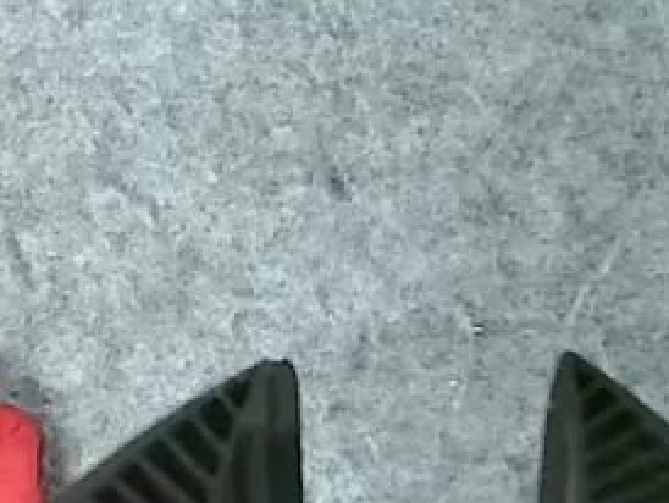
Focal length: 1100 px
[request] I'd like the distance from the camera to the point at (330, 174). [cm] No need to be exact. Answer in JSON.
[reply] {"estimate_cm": 24}
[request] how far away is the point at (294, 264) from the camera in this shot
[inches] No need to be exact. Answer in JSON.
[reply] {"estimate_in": 9}
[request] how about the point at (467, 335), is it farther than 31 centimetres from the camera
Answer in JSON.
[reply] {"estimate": false}
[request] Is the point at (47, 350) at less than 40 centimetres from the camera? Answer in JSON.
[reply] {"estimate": true}
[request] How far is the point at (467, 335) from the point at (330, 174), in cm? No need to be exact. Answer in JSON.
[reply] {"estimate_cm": 5}
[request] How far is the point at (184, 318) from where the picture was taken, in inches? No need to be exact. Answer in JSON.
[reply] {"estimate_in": 10}
